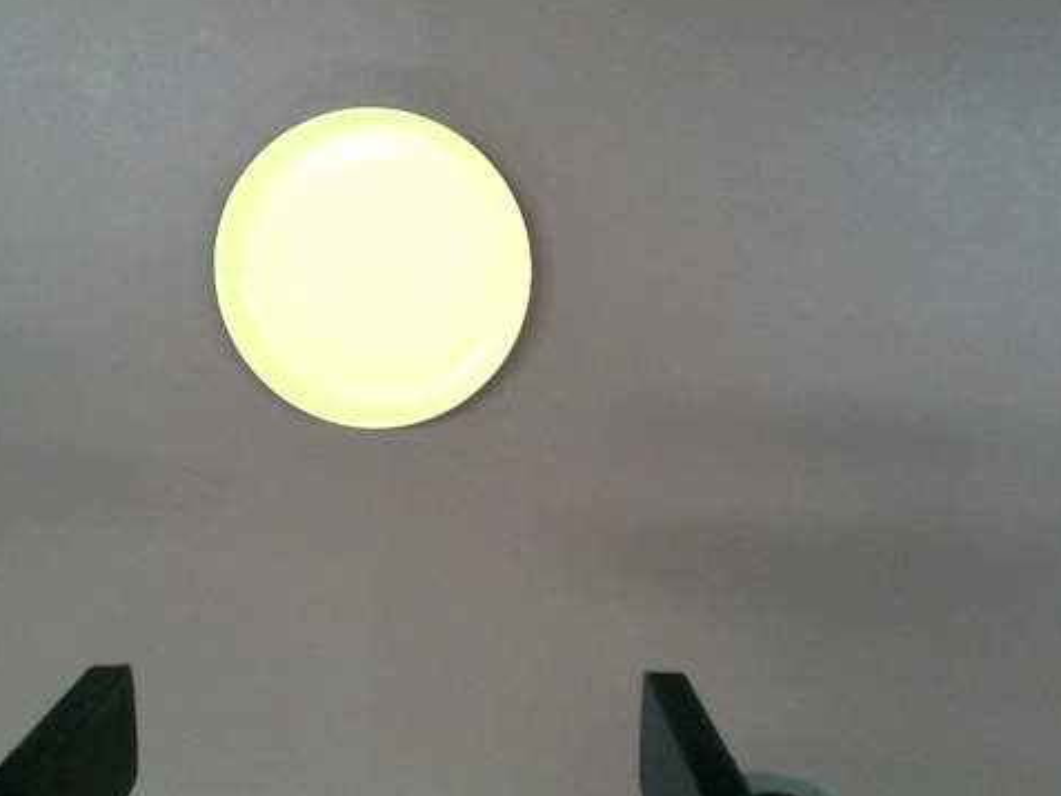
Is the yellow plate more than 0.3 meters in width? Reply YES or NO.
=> NO
